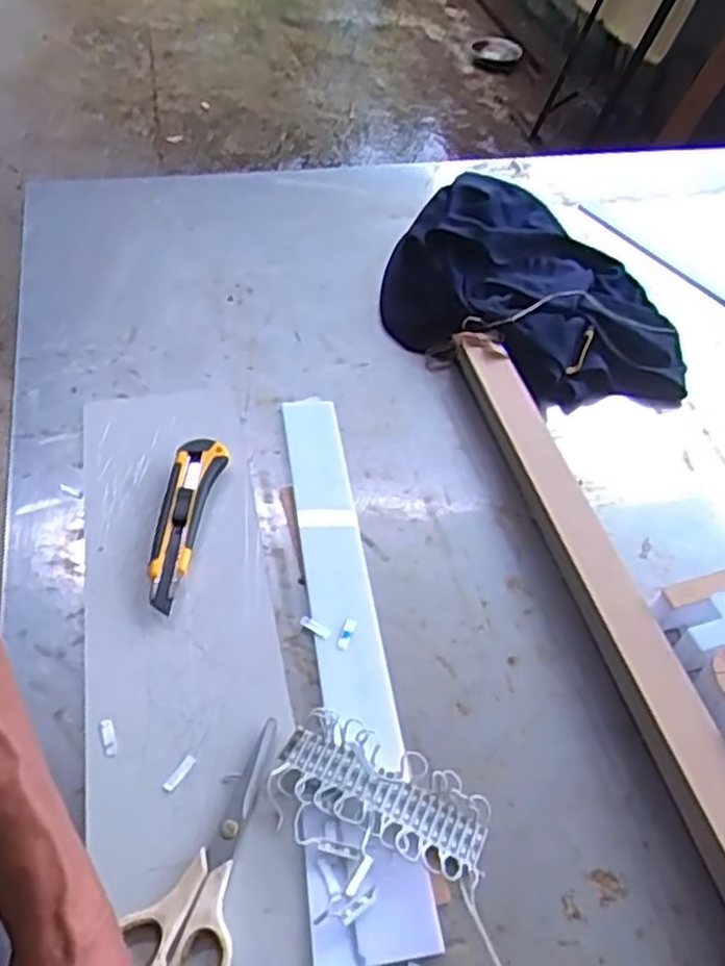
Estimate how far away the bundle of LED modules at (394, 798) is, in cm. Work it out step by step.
Edge pixels: (284, 746), (484, 847)
Physical size across the line of sight ≈ 14.4 cm
Apparent size = √((484 - 284)² + (847 - 746)²) = 224 px
Focal length ≈ 750 px
Distance from the camera = focal length × physical size / apparent size = 750 × 14.4 / 224 = 48.2 cm
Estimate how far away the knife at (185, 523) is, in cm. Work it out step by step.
Edge pixels: (213, 439), (150, 604)
Physical size across the line of sight ≈ 14.3 cm
Apparent size = √((213 - 150)² + (604 - 439)²) = 177 px
Distance from the camera = focal length × physical size / apparent size = 750 × 14.3 / 177 = 60.6 cm
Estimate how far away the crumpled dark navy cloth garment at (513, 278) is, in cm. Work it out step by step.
Edge pixels: (387, 260), (686, 381)
Physical size across the line of sight ≈ 34.3 cm
Apparent size = √((686 - 387)² + (381 - 260)²) = 323 px
Distance from the camera = focal length × physical size / apparent size = 750 × 34.3 / 323 = 79.6 cm
